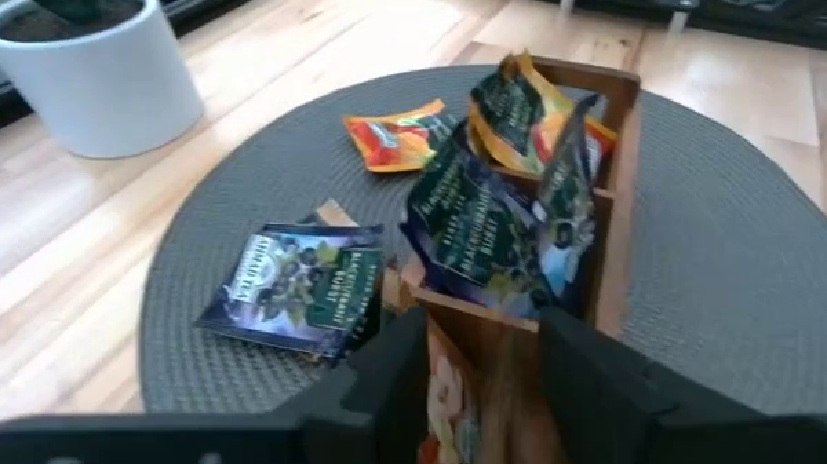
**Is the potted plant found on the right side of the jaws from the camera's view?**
No.

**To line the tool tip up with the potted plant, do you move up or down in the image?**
Up.

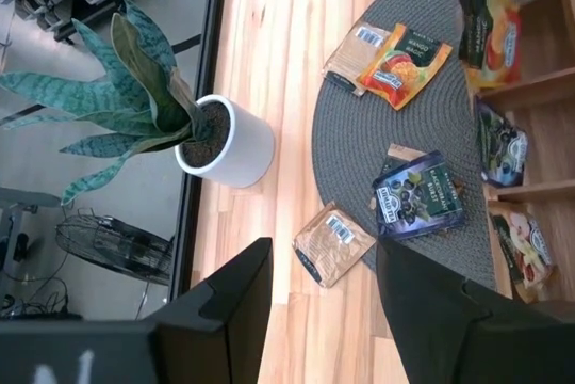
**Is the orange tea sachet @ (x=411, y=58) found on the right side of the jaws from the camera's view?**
Yes.

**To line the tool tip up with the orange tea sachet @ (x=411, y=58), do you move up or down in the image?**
Up.

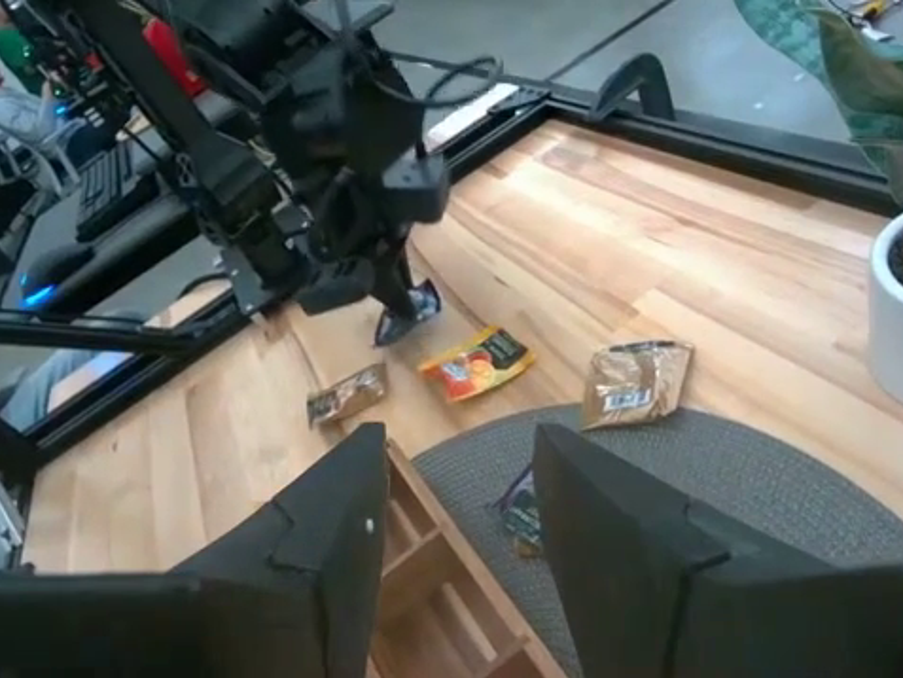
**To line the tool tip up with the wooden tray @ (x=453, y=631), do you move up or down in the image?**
Down.

